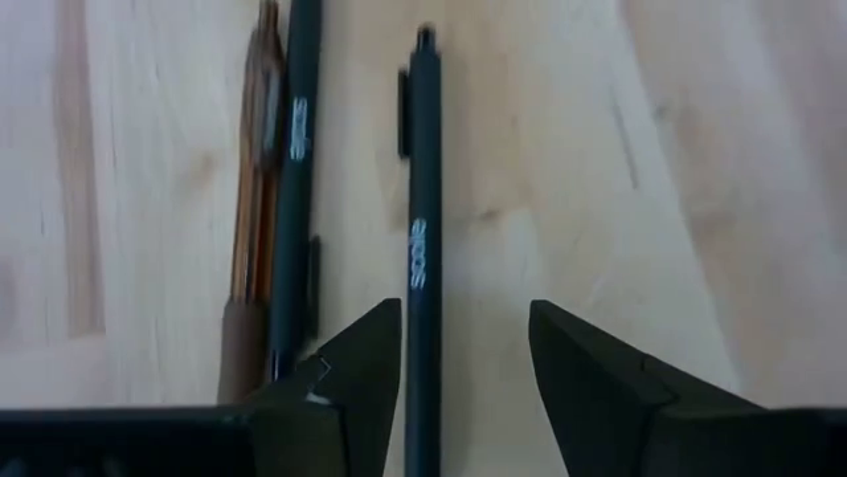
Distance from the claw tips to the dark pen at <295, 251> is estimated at 0.053 m.
